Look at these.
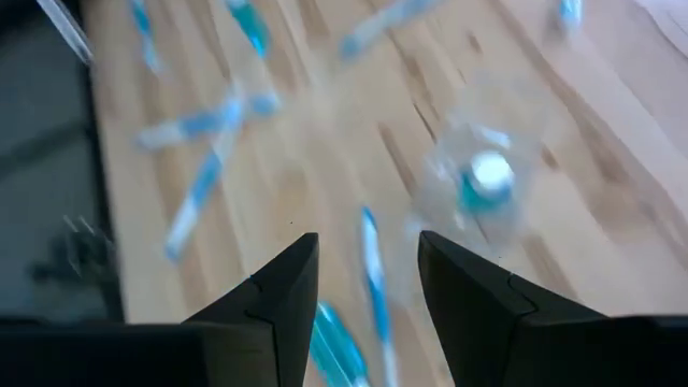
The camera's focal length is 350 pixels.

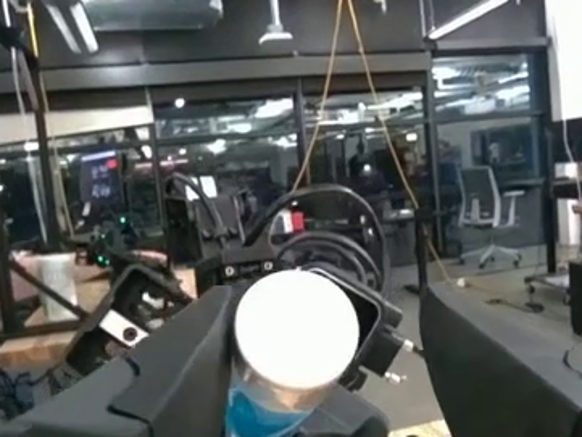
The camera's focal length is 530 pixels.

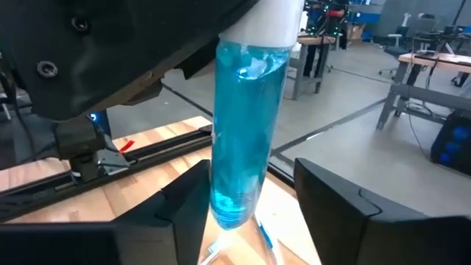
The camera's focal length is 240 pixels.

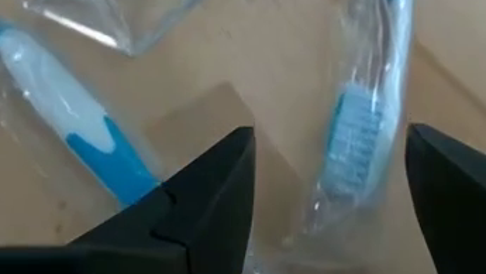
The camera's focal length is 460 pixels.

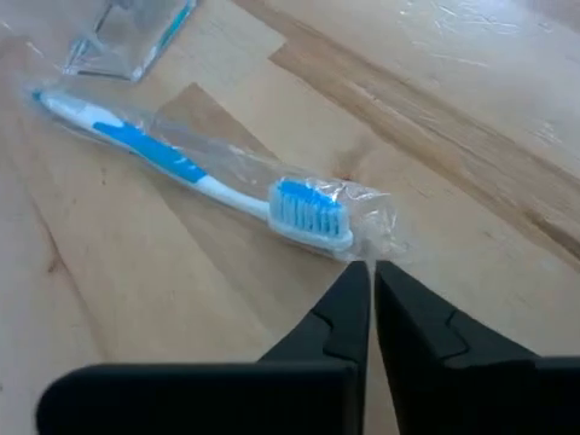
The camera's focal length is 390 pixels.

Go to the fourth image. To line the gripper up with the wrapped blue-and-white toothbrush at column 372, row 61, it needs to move 1.2 cm to the right.
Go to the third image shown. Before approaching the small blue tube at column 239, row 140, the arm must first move 0.9 cm to the left and 2.8 cm up.
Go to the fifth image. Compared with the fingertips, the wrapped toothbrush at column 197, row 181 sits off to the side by 6.6 cm to the left.
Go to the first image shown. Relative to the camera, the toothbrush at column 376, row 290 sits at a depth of 31.7 cm.
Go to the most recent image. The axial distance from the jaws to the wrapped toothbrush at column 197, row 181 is 5.0 cm.
